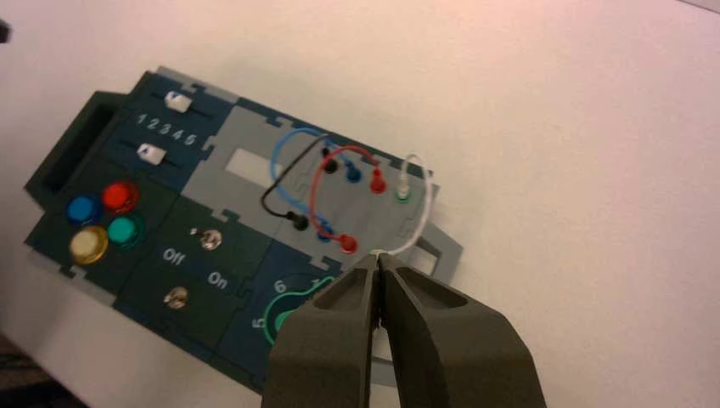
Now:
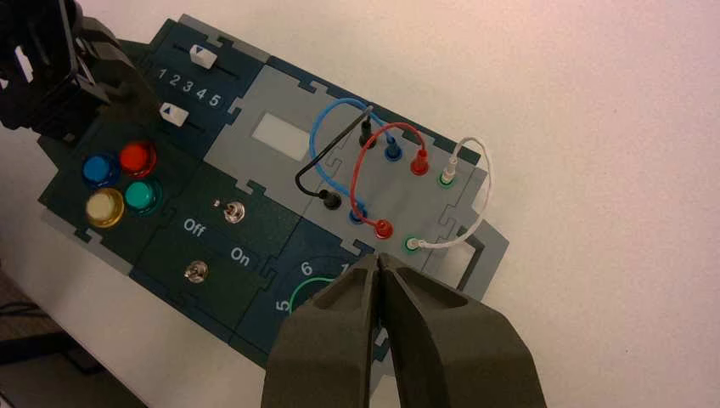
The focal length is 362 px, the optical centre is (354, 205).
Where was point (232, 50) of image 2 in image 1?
[204, 94]
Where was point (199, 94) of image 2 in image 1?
[176, 135]
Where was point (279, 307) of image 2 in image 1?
[256, 324]
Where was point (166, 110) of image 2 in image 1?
[144, 151]
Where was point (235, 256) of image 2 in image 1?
[213, 280]
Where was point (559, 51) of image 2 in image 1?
[501, 77]
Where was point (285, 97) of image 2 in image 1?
[254, 132]
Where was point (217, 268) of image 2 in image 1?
[196, 292]
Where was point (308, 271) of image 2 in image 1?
[281, 289]
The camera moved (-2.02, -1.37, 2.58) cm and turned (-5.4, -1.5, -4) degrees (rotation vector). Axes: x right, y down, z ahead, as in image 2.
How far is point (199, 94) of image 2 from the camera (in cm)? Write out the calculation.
In image 1: (176, 135)
Lens distortion: small
With the camera's turn undone = (176, 135) rotated by (5.4, 1.5, 4) degrees = (190, 88)
Disparity in x = 190 − 199 = -9 px, too small to triangulate
Depth ≈ 30.9 cm
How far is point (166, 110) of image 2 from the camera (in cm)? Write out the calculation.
In image 1: (144, 151)
Lens distortion: small
With the camera's turn undone = (144, 151) rotated by (5.4, 1.5, 4) degrees = (158, 102)
Disparity in x = 158 − 166 = -8 px, too small to triangulate
Depth ≈ 29.6 cm
